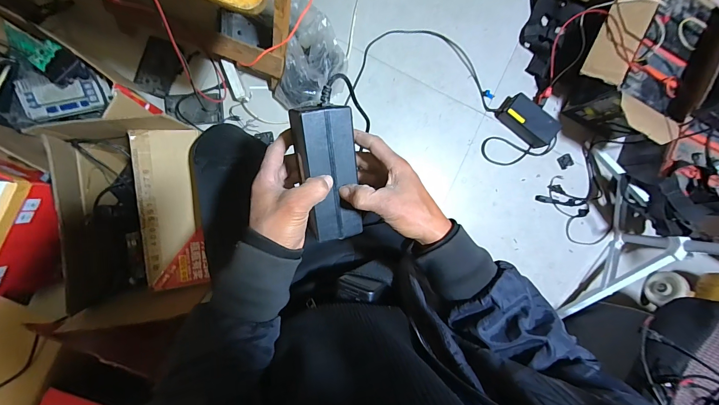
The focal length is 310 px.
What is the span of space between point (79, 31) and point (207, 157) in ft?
2.36

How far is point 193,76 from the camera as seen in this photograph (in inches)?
35.83

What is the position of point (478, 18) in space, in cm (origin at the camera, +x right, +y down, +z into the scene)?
(36.2, -55.7, 95.4)

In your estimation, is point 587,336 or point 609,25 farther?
point 587,336

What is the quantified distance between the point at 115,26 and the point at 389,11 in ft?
2.53

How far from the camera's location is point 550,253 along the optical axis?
985mm

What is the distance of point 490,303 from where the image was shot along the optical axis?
13.34 inches

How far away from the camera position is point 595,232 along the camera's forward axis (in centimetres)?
100.5

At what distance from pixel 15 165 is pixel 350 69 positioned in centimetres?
81.6

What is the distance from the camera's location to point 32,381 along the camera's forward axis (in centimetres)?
60.8

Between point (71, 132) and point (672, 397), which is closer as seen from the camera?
point (71, 132)

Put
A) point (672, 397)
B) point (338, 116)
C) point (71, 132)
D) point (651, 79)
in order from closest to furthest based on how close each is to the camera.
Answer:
point (338, 116)
point (71, 132)
point (672, 397)
point (651, 79)

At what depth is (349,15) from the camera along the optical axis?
3.027 ft

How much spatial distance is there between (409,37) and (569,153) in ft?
2.01

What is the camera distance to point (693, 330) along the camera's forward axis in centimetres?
67.2

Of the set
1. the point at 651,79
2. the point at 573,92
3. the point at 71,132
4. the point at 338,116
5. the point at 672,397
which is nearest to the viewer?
the point at 338,116

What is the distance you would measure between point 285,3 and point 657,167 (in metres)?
1.08

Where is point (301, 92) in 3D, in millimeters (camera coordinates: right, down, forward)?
(-155, -294, 842)

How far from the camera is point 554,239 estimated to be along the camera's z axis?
39.31 inches

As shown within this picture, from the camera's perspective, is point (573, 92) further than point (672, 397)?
Yes

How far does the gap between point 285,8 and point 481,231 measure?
80.7cm

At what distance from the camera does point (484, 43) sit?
3.159ft

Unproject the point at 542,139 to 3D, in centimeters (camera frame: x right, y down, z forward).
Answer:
(54.2, -18.6, 93.3)
